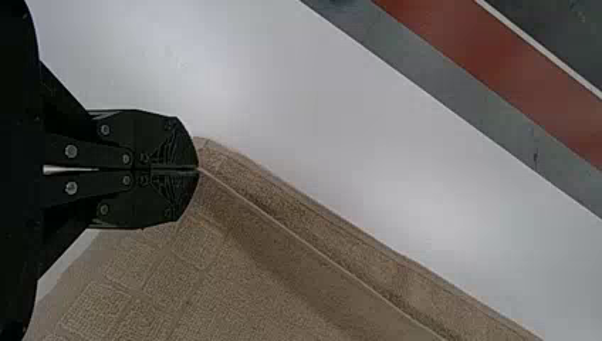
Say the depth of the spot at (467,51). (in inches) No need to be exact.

80 inches.

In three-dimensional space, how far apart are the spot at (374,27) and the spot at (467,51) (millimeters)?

748 millimeters.

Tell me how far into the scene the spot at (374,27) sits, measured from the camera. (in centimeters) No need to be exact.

176 centimeters.

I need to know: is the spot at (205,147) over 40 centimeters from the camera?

Nope.

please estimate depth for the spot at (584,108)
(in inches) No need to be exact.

92 inches.

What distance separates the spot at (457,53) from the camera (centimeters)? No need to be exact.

198 centimeters.

